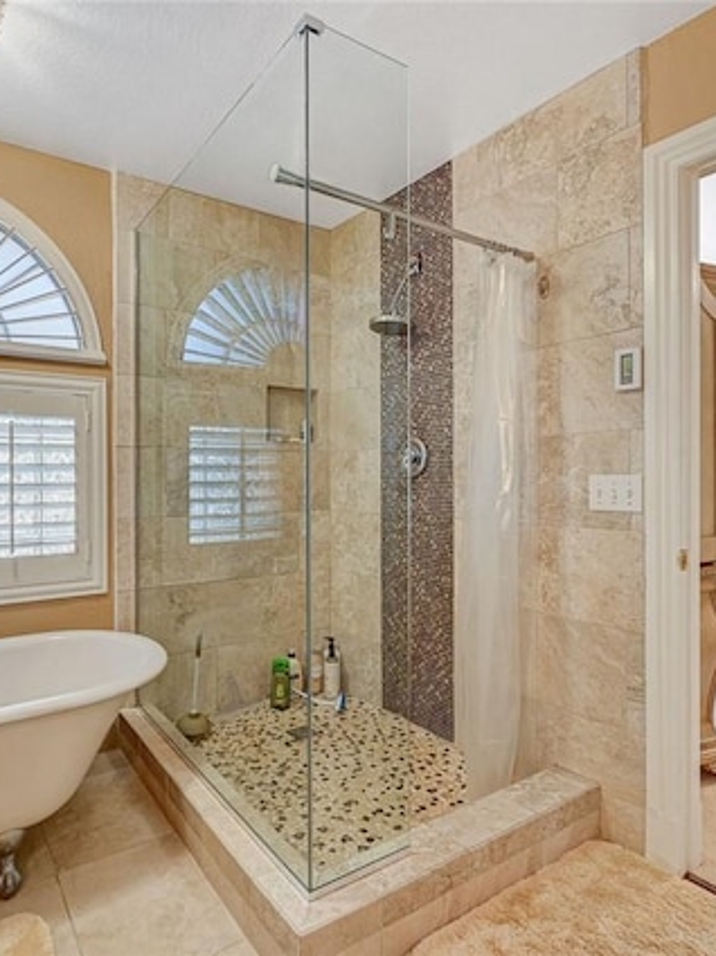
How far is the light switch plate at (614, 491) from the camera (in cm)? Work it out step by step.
Endpoints: (587, 493), (642, 493)
Real size: about 17.2 cm
Size in pixels = 642 - 587 = 55 px
Focal length: about 560 px
Distance from the camera = focal length * real size / size in pixels = 560 * 17.2 / 55 = 175.1 cm
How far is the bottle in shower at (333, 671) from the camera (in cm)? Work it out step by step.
Endpoints: (332, 636), (331, 699)
Real size: about 25.1 cm
Size in pixels = sqrt((332 - 331)^2 + (699 - 636)^2) = 63 px
Distance from the camera = focal length * real size / size in pixels = 560 * 25.1 / 63 = 223.1 cm
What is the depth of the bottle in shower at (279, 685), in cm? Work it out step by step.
Endpoints: (282, 654), (279, 710)
Real size: about 22.9 cm
Size in pixels = sqrt((282 - 279)^2 + (710 - 654)^2) = 56 px
Distance from the camera = focal length * real size / size in pixels = 560 * 22.9 / 56 = 229.0 cm
